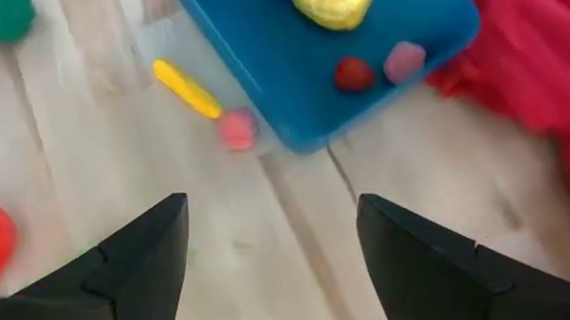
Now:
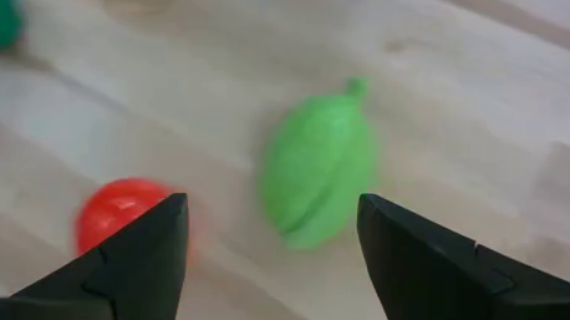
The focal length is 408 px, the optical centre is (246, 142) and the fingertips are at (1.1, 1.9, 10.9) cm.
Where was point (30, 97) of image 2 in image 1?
out of view
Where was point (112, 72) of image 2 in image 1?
[54, 114]
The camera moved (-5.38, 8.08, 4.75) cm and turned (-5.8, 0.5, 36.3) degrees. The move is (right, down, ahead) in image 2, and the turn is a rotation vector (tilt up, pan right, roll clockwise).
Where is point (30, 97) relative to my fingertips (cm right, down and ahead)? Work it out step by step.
In image 1: out of view, so can't triangulate
Depth by eye ≈ 25.3 cm
Right of the camera = (x - centre x) * depth / focal length = (30 - 246) * 25.3 / 408 = -13.4 cm
Down from the camera = (y - centre y) * depth / focal length = (97 - 142) * 25.3 / 408 = -2.8 cm
From the fingertips = (right, down, depth) - fingertips = (-13.4, -2.8, 25.3) - (1.1, 1.9, 10.9) = (-14.5, -4.7, 14.4) cm
Would the fingertips close on that exact spot? no
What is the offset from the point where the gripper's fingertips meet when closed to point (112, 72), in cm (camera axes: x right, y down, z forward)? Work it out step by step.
In image 1: (54, 114)
Lens distortion: small
Without the rotation = (54, 114) rotated by (5.8, -0.5, -36.3) degrees = (59, 196)
Disparity in y = 196 - 72 = 124 px
Pixels from centre = 196 - 142 = 54 px
Depth = (focal length * move down - pixels from centre * move ahead) / disparity = (408 * 8.08 - 54 * 4.75) / 124 = (3296.64 - 256.5) / 124 = 3040.14 / 124 = 24.5 cm
Right of the camera = (x - centre x) * depth / focal length = (112 - 246) * 24.5 / 408 = -8.0 cm
Down from the camera = (y - centre y) * depth / focal length = (72 - 142) * 24.5 / 408 = -4.2 cm
From the fingertips = (right, down, depth) - fingertips = (-8.0, -4.2, 24.5) - (1.1, 1.9, 10.9) = (-9.1, -6.1, 13.6) cm
Would the fingertips close on that exact spot? no
